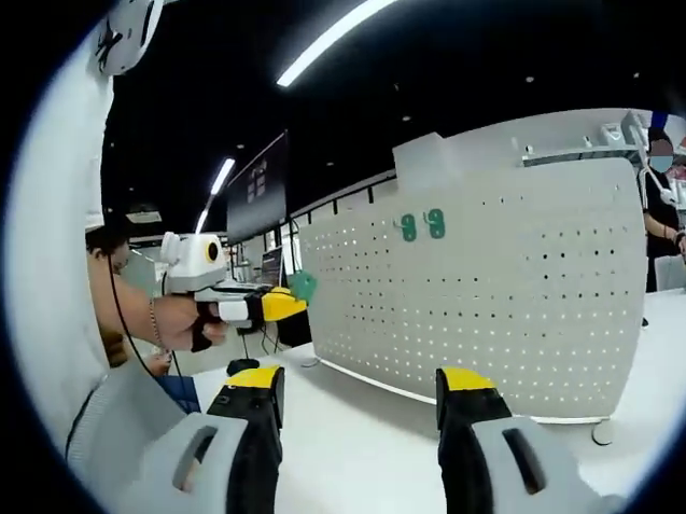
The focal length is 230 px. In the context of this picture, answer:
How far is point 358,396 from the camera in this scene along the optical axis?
15.87 inches

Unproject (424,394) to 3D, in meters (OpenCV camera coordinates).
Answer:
(0.147, 0.253, 0.344)

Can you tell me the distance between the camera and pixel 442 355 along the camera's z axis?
0.320 m

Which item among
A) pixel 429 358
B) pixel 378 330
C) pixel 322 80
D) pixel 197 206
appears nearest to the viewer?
pixel 429 358

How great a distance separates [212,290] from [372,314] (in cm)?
29.3

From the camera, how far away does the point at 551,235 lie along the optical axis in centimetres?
19.1

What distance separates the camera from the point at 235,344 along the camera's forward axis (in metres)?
2.907

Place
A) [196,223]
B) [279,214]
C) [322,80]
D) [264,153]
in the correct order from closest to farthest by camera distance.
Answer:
[279,214]
[264,153]
[322,80]
[196,223]

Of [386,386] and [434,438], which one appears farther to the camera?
[386,386]

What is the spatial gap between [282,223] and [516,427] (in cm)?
78.1

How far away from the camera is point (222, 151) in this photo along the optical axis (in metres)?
2.701

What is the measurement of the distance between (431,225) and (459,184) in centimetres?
7.7

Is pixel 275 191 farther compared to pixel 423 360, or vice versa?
pixel 275 191

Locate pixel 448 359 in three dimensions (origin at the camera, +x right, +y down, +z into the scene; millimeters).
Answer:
(167, 164, 311)

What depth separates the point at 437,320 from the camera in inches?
12.83

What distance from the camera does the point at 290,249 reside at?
18.697ft

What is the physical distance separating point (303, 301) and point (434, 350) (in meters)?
0.236

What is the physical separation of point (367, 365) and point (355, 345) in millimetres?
53

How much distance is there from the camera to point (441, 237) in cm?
31.6

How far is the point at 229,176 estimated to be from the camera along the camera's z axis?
320.3cm

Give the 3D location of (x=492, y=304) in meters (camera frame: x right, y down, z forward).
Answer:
(0.204, 0.064, 0.258)

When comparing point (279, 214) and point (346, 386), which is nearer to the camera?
point (346, 386)

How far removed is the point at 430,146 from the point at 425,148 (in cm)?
6.9
